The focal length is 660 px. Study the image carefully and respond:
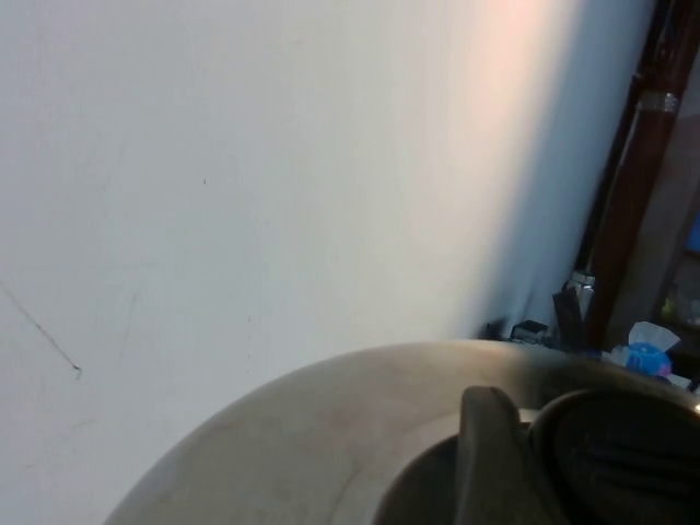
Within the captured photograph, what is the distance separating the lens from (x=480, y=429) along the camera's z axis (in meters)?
0.094

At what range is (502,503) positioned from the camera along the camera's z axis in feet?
0.245
